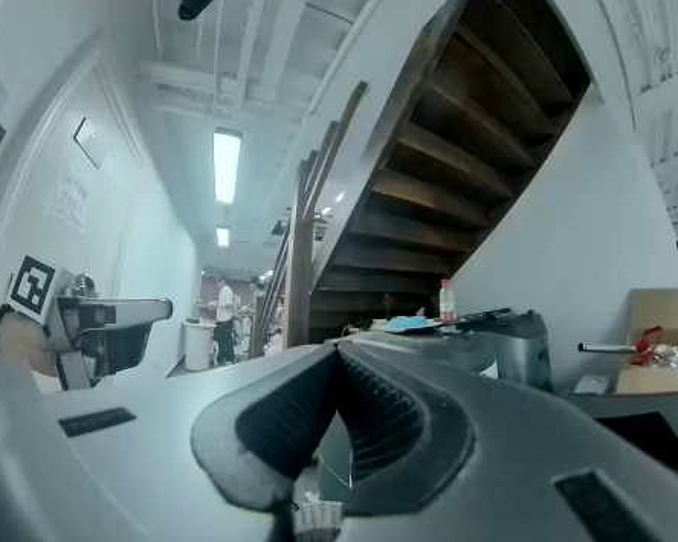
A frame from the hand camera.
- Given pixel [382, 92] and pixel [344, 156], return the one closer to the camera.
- Pixel [382, 92].
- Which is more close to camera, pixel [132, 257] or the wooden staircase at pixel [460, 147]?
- The wooden staircase at pixel [460, 147].
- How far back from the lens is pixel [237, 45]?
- Approximately 83.5 centimetres.
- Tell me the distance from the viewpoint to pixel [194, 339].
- Approximately 314.2 centimetres.
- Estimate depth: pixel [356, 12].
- Approximately 73.9 centimetres.
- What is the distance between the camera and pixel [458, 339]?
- Approximately 76.4 centimetres.
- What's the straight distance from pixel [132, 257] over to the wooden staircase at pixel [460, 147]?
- Approximately 237.9 centimetres.
